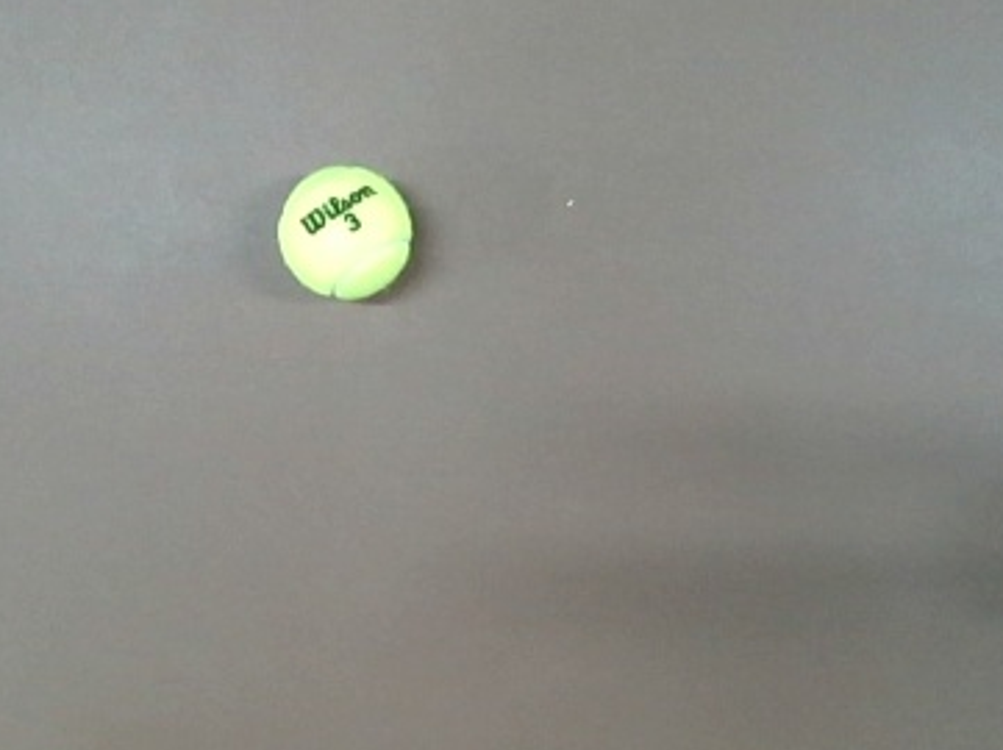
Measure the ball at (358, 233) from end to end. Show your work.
Physical size ≈ 6.8 cm
Edge pixels: (279, 233), (412, 233)
Size in the image = 412 - 279 = 133 px
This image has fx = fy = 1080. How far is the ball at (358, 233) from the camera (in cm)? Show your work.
Depth = focal length · physical size / size in the image = 1080 · 6.8 / 133 = 55.2 cm
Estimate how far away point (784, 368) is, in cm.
60.3
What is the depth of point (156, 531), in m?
0.62
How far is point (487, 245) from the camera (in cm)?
59.7
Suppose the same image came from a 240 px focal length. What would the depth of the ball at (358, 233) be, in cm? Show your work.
Depth = focal length · physical size / size in the image = 240 · 6.8 / 133 = 12.3 cm
